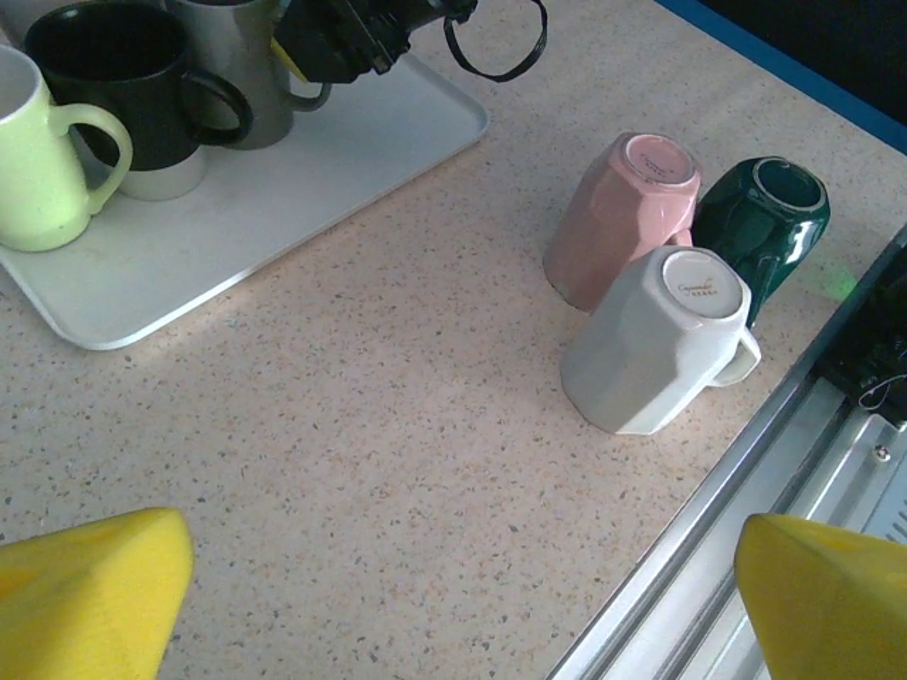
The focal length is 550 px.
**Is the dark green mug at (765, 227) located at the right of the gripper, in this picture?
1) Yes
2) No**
1

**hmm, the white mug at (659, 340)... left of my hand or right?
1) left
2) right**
2

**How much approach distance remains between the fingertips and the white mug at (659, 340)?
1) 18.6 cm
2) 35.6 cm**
1

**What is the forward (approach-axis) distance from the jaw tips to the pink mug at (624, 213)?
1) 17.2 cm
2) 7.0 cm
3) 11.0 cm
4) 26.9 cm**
4

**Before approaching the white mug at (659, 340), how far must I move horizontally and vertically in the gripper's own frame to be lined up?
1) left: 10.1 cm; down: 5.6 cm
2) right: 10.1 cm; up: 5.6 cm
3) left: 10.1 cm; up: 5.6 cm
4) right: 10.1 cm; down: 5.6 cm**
4

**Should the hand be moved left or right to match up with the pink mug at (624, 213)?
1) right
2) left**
1

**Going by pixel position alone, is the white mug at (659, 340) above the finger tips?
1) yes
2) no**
1

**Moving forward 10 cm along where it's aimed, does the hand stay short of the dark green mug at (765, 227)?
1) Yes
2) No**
1

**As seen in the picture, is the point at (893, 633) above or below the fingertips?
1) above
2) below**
2

